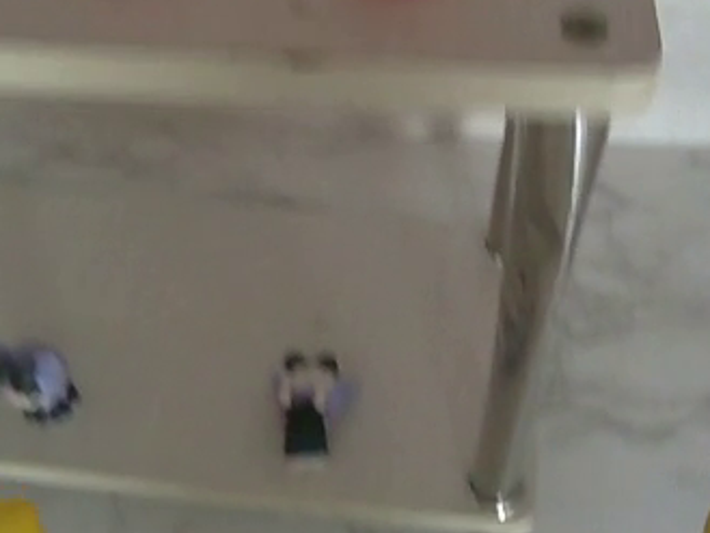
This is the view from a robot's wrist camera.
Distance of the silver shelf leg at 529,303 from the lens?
11.8 inches.

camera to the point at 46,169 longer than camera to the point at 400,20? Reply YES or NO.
YES.

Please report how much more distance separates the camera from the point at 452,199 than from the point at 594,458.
5.2 inches.

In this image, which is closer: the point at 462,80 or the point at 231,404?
The point at 462,80.

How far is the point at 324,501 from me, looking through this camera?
17.4 inches.

